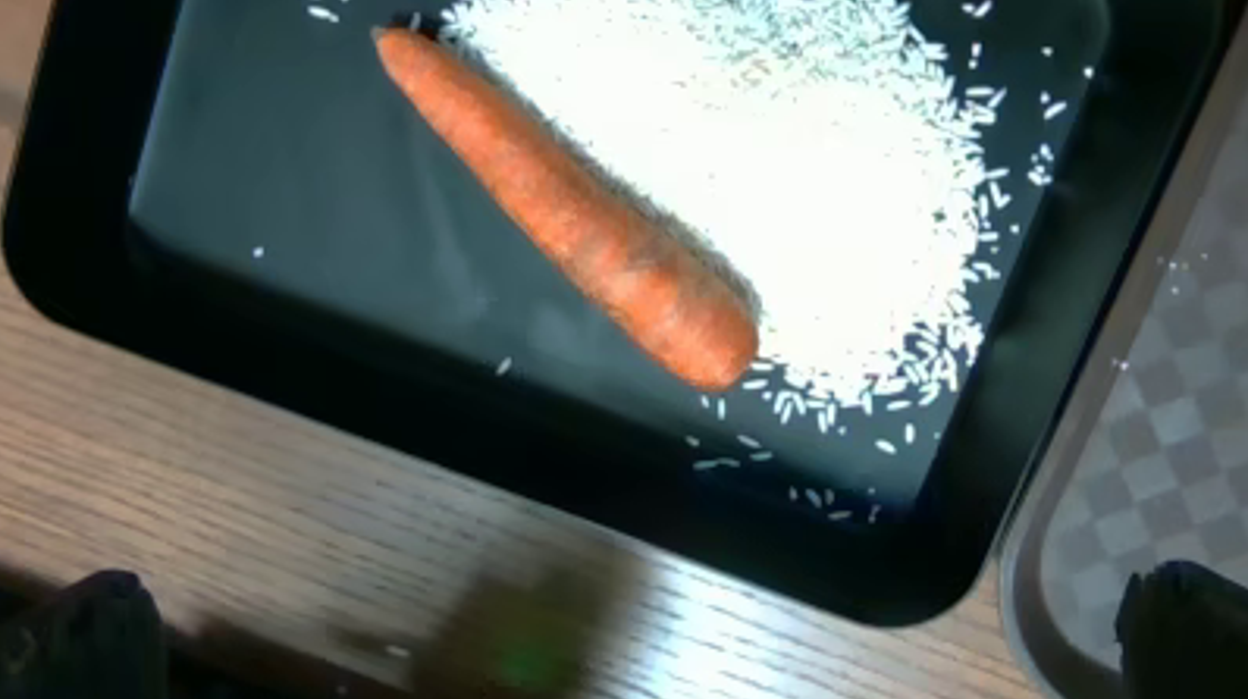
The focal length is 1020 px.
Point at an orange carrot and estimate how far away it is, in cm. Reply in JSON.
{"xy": [575, 211], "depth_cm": 27.1}
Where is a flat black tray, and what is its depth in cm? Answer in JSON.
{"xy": [189, 167], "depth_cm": 30.0}
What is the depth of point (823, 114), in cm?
27.9
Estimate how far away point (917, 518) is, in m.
0.292
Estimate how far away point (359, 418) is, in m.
0.286
